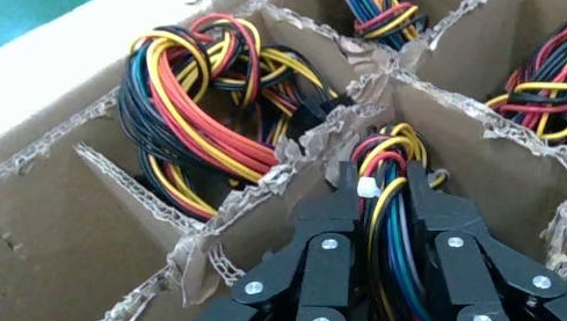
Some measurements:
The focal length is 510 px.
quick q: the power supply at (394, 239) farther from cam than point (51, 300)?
no
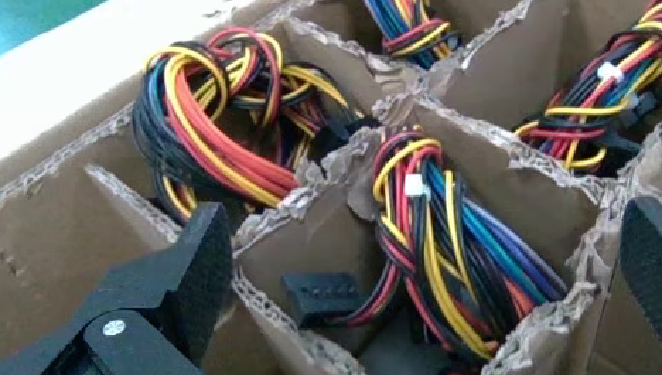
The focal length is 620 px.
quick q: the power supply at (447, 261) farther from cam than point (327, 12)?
no
